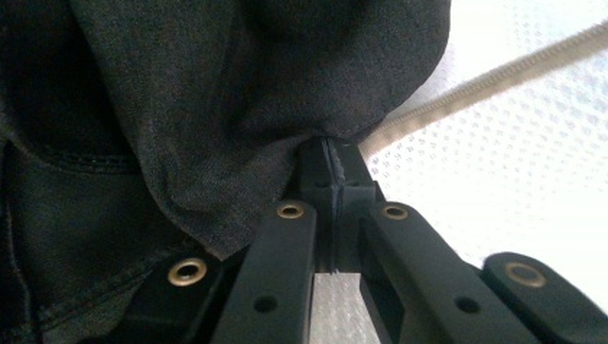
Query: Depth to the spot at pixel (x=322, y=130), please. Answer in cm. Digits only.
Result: 12.5
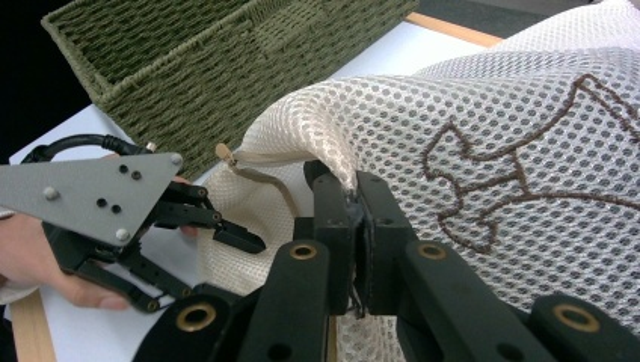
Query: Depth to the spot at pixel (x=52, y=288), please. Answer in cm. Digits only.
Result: 30.9
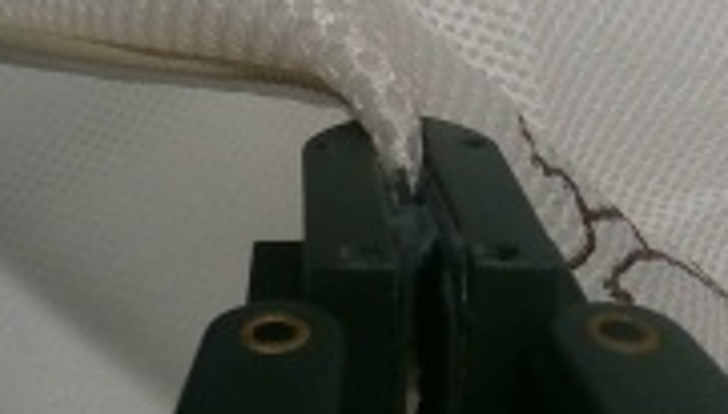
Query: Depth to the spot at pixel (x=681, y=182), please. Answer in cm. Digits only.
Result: 24.2
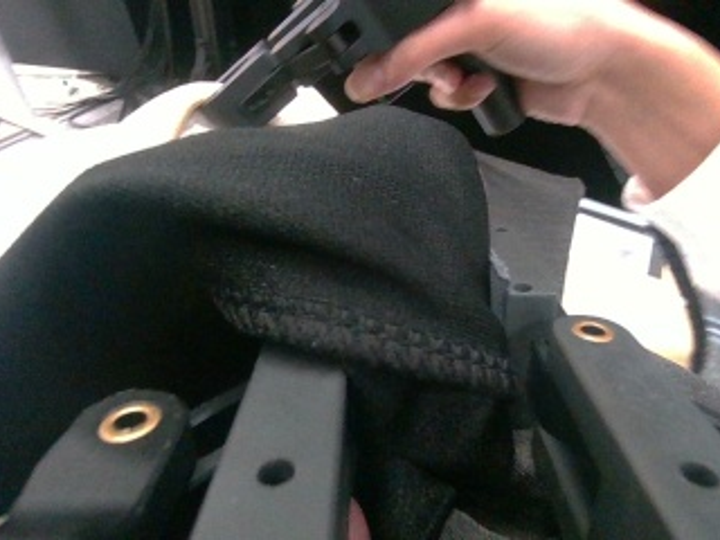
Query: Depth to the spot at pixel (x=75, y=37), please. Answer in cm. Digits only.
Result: 167.5
